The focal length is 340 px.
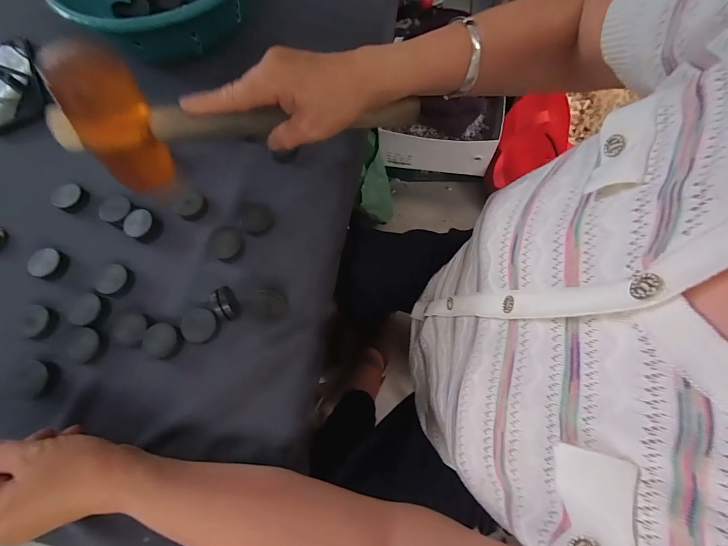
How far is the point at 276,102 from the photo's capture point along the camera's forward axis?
0.867 feet

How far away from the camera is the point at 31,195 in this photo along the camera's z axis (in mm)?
409

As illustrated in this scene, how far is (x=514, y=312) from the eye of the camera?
0.736ft

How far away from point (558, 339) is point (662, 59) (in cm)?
19.0

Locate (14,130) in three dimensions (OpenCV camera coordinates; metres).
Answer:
(-0.452, -0.185, 0.439)

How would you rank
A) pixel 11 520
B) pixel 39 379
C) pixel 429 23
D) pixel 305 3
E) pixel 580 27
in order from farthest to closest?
pixel 429 23 → pixel 305 3 → pixel 39 379 → pixel 580 27 → pixel 11 520

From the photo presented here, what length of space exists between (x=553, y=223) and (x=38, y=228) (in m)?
0.530

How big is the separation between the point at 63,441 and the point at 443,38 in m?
0.440

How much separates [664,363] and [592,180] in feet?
0.347

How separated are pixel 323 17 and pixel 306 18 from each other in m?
0.031

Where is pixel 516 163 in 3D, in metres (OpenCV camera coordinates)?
(0.383, -0.273, 0.851)

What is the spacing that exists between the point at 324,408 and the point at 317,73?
64.7cm

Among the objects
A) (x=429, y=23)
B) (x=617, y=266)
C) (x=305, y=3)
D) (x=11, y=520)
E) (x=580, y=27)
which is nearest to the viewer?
(x=617, y=266)

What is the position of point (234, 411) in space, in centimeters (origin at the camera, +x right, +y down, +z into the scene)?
(-11.7, 12.4, 30.6)

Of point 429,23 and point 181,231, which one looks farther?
point 429,23

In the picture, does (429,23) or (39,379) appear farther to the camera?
(429,23)

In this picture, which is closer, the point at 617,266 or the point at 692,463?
the point at 692,463

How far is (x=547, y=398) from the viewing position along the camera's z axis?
0.605 feet

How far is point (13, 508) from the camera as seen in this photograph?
9.27 inches

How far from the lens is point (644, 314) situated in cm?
14.5

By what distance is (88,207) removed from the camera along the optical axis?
400mm

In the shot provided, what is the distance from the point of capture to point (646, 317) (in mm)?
145

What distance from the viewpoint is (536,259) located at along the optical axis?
218 millimetres
